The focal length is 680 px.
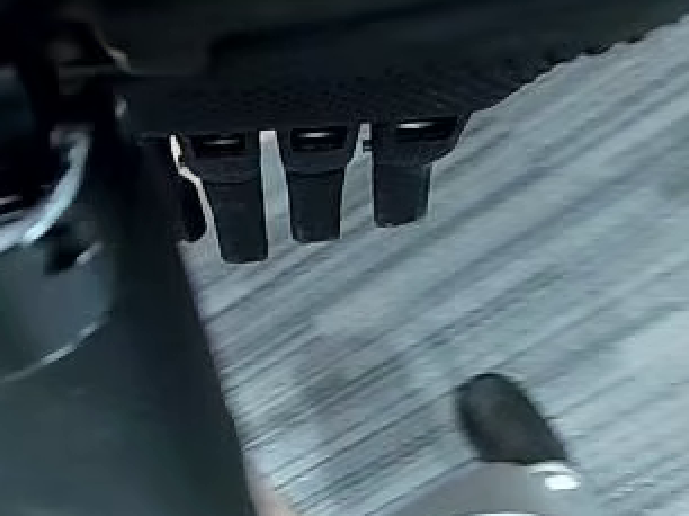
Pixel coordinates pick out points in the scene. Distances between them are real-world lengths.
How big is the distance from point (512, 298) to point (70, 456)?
607mm

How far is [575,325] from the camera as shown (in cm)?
63.1

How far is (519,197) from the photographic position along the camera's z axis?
66.8 cm

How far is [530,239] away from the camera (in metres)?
0.657

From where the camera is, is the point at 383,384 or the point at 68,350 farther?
the point at 383,384

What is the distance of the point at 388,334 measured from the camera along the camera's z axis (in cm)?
66.4

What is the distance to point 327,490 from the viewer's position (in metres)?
0.640

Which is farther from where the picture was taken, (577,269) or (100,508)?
(577,269)

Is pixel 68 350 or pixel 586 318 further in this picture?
pixel 586 318

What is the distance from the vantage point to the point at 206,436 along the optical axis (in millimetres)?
78

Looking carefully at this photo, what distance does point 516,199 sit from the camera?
26.31 inches

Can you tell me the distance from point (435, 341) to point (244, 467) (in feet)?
1.888

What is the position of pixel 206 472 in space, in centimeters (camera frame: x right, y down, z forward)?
(-1.6, 2.6, 7.8)

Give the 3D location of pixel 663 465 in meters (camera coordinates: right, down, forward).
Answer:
(0.255, 0.170, 0.595)

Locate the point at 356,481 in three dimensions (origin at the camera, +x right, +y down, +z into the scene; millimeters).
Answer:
(10, 209, 636)

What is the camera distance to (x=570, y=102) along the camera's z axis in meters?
0.679

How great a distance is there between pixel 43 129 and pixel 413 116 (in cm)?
4.1

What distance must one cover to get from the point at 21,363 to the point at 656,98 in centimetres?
69.2

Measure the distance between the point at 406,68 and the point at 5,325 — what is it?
43 millimetres

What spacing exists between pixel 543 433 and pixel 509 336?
9.6cm

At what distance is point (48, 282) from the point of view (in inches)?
2.27
